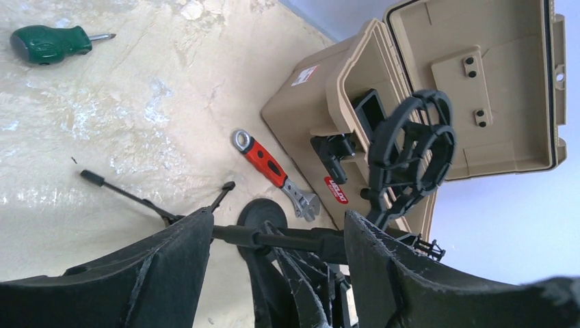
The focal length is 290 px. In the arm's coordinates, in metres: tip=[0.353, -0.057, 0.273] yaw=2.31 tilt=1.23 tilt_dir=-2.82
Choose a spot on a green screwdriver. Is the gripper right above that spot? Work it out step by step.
Green screwdriver: at (43, 44)
Going straight down, the gripper lands at: (100, 219)
Error right in the image ≈ -0.075 m
Error up in the image ≈ 0.154 m
Image right, in the arm's axes = (cos(yaw), sin(yaw)) = (cos(2.31), sin(2.31)) = (-0.674, 0.739)
Image up, in the arm's axes = (-sin(yaw), cos(yaw)) = (-0.739, -0.674)
Move = error right * image right + error up * image up = -0.075 * (-0.674, 0.739) + 0.154 * (-0.739, -0.674) = (-0.063, -0.159) m
Target = tip + move = (0.353, -0.057) + (-0.063, -0.159) = (0.290, -0.216) m
Distance to move = sqrt((-0.063)^2 + (-0.159)^2) = 0.171 m
Lined up (within 0.02 m)? 0.171 >= 0.02, so no
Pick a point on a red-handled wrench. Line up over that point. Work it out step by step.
Red-handled wrench: at (305, 201)
Going straight down, the gripper lands at: (100, 219)
Error right in the image ≈ 0.349 m
Error up in the image ≈ 0.042 m
Image right, in the arm's axes = (cos(yaw), sin(yaw)) = (cos(2.31), sin(2.31)) = (-0.674, 0.739)
Image up, in the arm's axes = (-sin(yaw), cos(yaw)) = (-0.739, -0.674)
Move = error right * image right + error up * image up = 0.349 * (-0.674, 0.739) + 0.042 * (-0.739, -0.674) = (-0.266, 0.230) m
Target = tip + move = (0.353, -0.057) + (-0.266, 0.230) = (0.087, 0.173) m
Distance to move = sqrt((-0.266)^2 + 0.230^2) = 0.352 m
Lined up already (within 0.02 m)? 0.352 >= 0.02, so no
